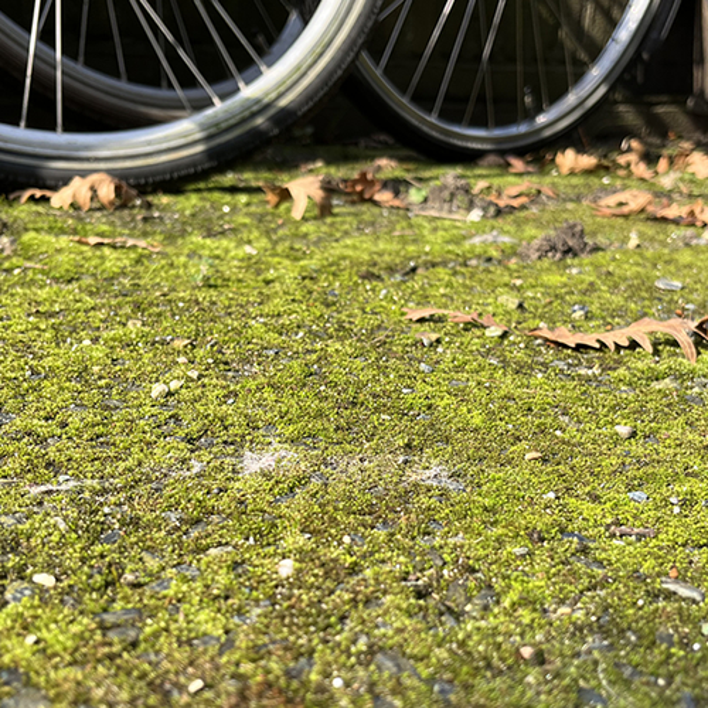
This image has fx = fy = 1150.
The camera sees the dry brown leaf at pixel column 626, row 336 at a depth of 63.7cm.
